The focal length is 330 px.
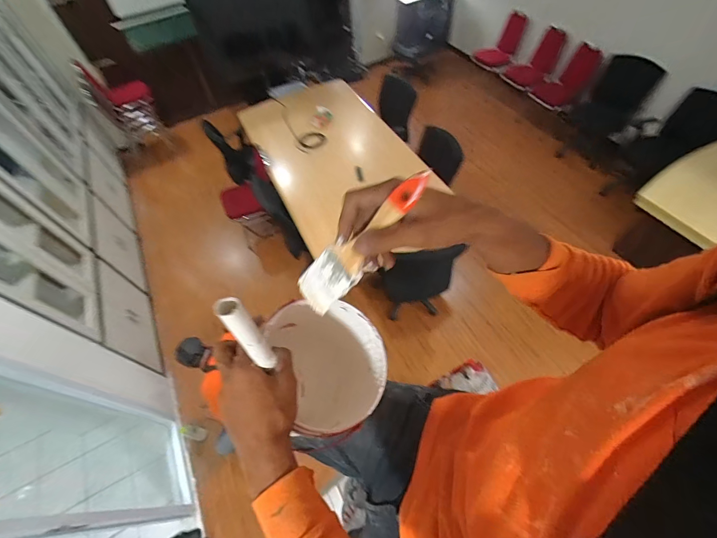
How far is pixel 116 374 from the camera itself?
217.1cm

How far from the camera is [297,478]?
31.0cm

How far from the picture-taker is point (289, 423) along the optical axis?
335 mm

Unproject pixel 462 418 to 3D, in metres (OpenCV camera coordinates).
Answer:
(0.150, 0.214, 0.471)

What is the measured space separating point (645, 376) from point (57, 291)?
9.478 feet

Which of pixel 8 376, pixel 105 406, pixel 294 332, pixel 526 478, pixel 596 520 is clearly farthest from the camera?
pixel 105 406

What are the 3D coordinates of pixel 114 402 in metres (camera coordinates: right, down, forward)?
(-1.509, 0.823, 2.026)

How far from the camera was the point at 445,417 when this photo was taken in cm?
48.5

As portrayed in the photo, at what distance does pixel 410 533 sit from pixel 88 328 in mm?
2369

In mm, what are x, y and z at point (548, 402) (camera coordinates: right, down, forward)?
(165, 116, 285)

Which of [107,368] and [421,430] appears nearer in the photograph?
[421,430]

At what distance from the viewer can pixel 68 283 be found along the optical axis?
7.180 feet

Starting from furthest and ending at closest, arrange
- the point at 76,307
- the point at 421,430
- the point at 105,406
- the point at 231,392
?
1. the point at 76,307
2. the point at 105,406
3. the point at 421,430
4. the point at 231,392

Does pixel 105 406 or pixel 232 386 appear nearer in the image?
pixel 232 386

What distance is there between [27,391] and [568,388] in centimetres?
223.6

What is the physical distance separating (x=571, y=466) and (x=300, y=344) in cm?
42.0

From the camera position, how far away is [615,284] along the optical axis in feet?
1.170

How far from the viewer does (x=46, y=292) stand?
2.084 meters

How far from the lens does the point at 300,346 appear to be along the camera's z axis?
0.565 m

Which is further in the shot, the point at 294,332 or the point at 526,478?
the point at 294,332

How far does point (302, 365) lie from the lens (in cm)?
56.5

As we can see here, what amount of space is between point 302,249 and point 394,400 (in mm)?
2402

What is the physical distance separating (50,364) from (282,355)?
204.4 cm
